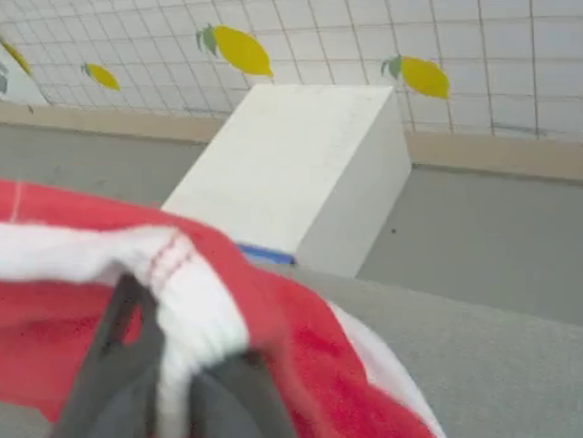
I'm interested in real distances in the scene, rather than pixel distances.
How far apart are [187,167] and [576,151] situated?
537 mm

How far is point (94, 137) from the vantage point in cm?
115.7

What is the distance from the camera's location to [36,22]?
96.8 centimetres

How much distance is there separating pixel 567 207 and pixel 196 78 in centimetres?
50.2

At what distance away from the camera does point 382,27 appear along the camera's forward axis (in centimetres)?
70.5

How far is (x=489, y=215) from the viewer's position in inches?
29.98

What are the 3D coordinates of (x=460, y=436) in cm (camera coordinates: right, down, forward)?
(6.6, 8.8, 26.8)

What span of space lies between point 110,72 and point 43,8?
14.9 cm

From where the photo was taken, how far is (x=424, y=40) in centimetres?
69.5

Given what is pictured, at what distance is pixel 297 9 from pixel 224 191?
23.1 centimetres

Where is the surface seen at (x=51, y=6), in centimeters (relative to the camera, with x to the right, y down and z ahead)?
(-38.1, -34.3, 91.9)

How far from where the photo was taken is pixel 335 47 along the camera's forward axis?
2.469 ft

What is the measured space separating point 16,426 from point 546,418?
0.260m

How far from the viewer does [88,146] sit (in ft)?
3.731

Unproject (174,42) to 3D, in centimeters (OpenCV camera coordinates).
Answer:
(-16.7, -25.6, 86.5)

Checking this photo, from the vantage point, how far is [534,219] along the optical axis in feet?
2.425

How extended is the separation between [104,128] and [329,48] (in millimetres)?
545

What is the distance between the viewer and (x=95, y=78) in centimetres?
100.9
